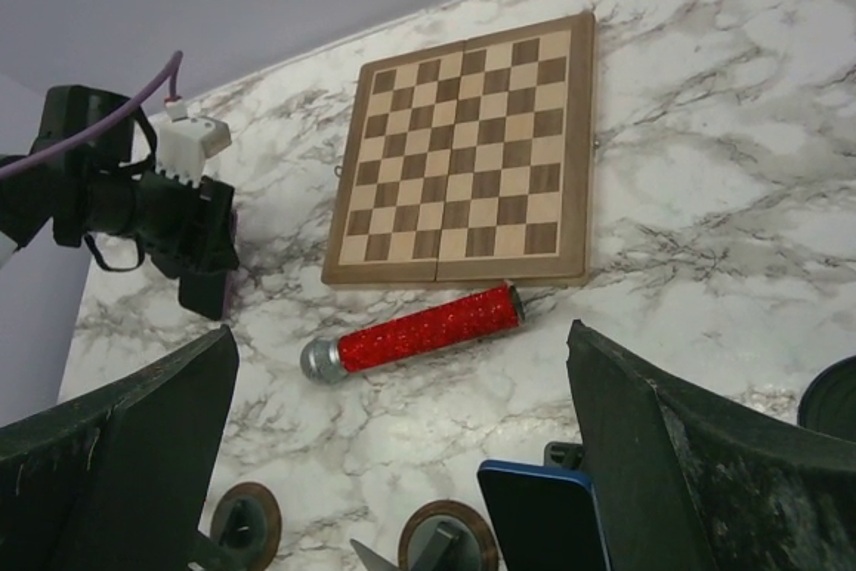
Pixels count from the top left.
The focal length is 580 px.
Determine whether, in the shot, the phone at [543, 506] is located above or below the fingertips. The phone at [543, 506] appears below the fingertips in the shot.
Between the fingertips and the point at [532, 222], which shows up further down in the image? In the image, the fingertips appear further down.
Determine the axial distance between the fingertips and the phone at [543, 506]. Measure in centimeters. 3.0 cm ahead.
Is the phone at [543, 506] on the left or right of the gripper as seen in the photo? The phone at [543, 506]? right.
